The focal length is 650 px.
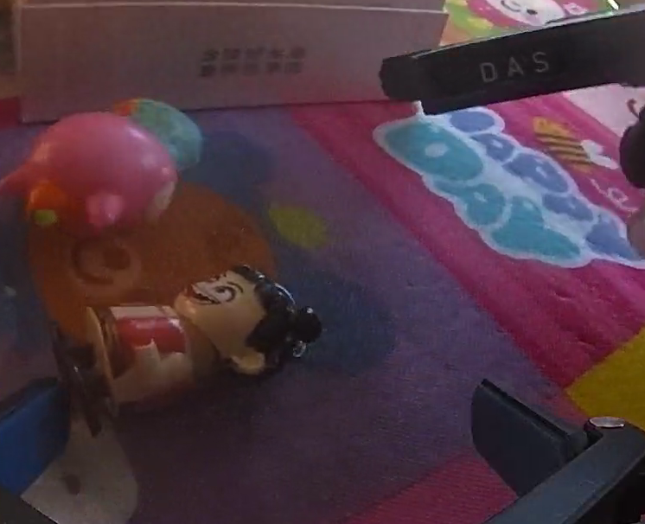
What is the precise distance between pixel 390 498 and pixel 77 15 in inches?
7.62

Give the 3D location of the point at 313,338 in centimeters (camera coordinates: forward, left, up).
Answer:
(17.9, 0.2, -2.1)

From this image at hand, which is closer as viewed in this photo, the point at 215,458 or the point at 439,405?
the point at 215,458

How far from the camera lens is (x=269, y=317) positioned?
166 millimetres

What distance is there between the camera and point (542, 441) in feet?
0.346

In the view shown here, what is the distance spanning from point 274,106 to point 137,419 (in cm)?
17.2

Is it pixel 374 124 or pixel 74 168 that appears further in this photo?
pixel 374 124

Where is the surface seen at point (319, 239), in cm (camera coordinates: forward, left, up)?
(22.5, 0.1, 0.8)

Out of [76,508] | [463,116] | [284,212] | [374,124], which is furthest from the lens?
[463,116]

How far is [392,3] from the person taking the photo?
0.903 ft

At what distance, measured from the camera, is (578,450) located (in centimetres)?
9.6

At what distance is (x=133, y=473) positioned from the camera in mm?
145

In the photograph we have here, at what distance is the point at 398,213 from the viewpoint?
0.248 meters

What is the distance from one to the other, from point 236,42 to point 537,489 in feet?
0.721

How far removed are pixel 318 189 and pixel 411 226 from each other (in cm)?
3.8

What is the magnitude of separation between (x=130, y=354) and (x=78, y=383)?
0.023 m

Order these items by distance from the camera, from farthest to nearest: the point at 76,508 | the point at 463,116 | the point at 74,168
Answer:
the point at 463,116 → the point at 74,168 → the point at 76,508

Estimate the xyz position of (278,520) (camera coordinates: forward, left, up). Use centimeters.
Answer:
(14.6, 1.0, -6.2)

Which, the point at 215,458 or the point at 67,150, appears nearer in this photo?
the point at 215,458

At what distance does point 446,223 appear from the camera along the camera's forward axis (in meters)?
0.250

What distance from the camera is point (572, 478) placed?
0.267 feet

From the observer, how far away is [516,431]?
11.6 cm
